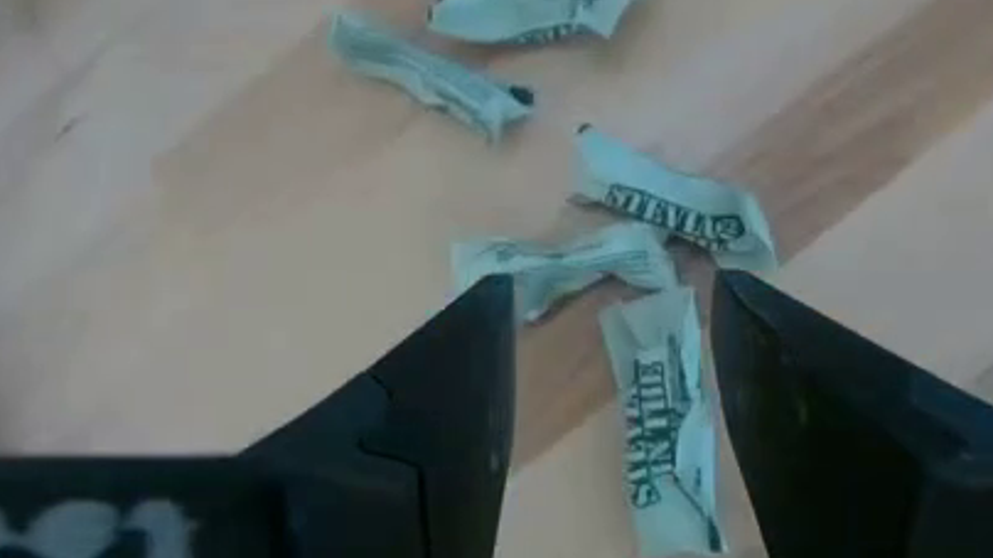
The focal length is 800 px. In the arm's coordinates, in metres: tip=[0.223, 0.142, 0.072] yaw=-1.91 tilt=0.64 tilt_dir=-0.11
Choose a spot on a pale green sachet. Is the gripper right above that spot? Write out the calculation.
Pale green sachet: pixel (453, 89)
Spot straight below the gripper: (653, 342)
Gap right in the image ~ -0.048 m
Gap up in the image ~ 0.064 m
Image right, in the arm's axes = (cos(yaw), sin(yaw)) = (cos(-1.91), sin(-1.91)) = (-0.333, -0.943)
Image up, in the arm's axes = (-sin(yaw), cos(yaw)) = (0.943, -0.333)
Move = gap right * image right + gap up * image up = -0.048 * (-0.333, -0.943) + 0.064 * (0.943, -0.333) = (0.076, 0.024) m
Target = tip + move = (0.223, 0.142) + (0.076, 0.024) = (0.299, 0.166) m
Length of the move = sqrt(0.076**2 + 0.024**2) = 0.080 m
Lined up (within 0.02 m)? 0.080 >= 0.02, so no
